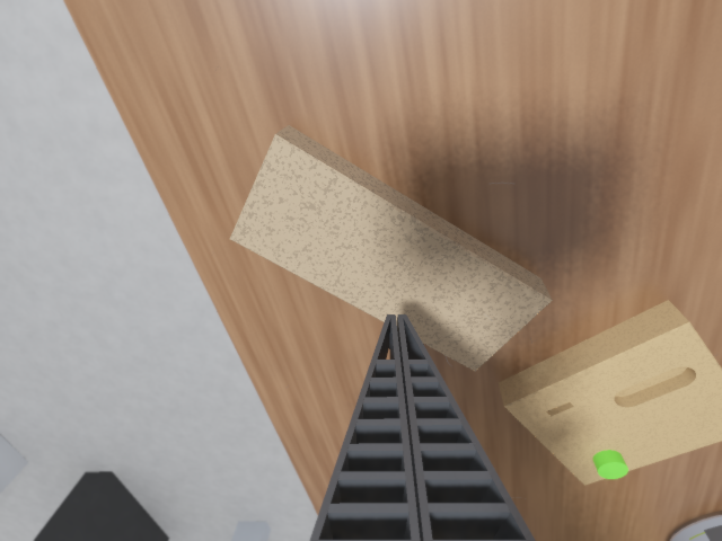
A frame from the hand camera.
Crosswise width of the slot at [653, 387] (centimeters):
1.2
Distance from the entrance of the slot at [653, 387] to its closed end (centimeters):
0.6
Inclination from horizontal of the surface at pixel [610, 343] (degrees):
90
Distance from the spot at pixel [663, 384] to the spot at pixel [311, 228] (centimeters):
16.6
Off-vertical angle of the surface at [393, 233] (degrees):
90
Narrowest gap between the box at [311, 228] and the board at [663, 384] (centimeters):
2.8
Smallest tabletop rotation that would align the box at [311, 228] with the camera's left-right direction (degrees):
30
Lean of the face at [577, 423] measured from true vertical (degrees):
90
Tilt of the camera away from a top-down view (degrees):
31
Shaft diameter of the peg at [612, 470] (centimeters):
1.3
